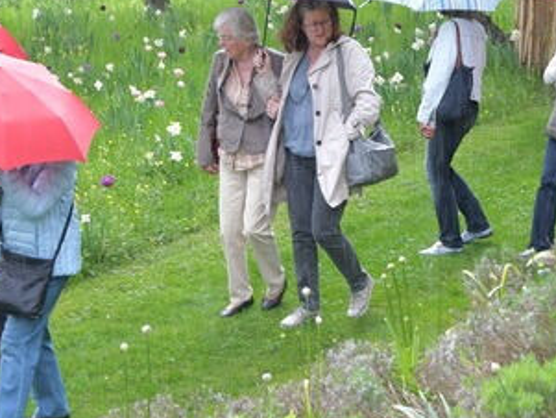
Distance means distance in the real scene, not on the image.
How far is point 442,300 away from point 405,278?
435mm

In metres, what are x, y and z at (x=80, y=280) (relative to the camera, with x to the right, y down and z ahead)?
(-1.37, 0.49, 8.85)

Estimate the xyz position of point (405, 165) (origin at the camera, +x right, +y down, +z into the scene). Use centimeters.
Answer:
(115, -39, 1109)

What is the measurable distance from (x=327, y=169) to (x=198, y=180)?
3632mm

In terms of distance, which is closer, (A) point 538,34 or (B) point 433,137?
(B) point 433,137

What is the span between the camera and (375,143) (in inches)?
272

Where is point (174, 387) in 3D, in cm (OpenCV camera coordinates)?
(-55, 96, 685)

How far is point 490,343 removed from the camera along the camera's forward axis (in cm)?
521

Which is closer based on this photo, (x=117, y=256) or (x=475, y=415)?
(x=475, y=415)

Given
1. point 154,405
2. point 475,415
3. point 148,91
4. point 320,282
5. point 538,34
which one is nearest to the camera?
point 475,415

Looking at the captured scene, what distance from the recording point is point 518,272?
6.39 meters

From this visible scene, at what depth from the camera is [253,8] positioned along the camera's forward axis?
1612 cm

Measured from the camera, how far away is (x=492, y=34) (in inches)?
539

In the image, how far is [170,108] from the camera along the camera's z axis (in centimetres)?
1158

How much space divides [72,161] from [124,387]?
5.34 feet

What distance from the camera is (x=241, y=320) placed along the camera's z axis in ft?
25.3

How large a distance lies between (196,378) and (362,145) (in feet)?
5.15

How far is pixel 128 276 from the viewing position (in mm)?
8863

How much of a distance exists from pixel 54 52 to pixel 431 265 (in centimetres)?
737

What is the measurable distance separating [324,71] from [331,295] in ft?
5.84

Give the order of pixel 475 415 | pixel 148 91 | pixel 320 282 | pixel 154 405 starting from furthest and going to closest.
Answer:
pixel 148 91 > pixel 320 282 > pixel 154 405 > pixel 475 415

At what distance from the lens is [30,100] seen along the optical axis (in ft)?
17.4

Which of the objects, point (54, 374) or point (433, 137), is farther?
point (433, 137)
